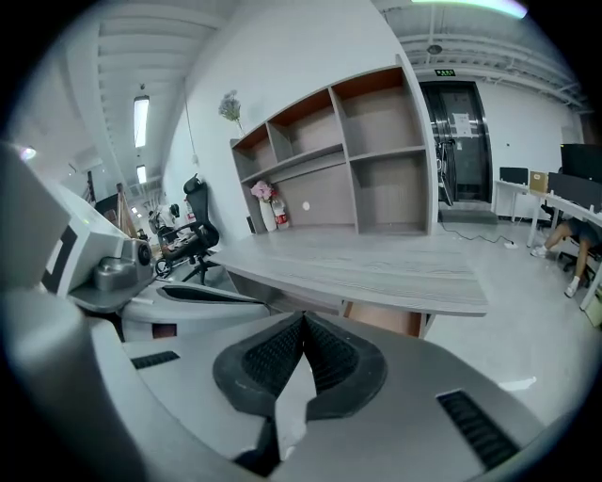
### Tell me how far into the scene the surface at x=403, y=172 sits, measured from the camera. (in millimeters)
It's about 441 mm away.

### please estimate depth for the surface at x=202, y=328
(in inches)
Somewhere near 3 in.

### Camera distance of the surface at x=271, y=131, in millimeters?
Roughly 532 mm from the viewpoint.

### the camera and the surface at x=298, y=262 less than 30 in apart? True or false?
true

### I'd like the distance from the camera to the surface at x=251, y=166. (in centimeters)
Approximately 79 cm.

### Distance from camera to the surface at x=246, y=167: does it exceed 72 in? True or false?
false

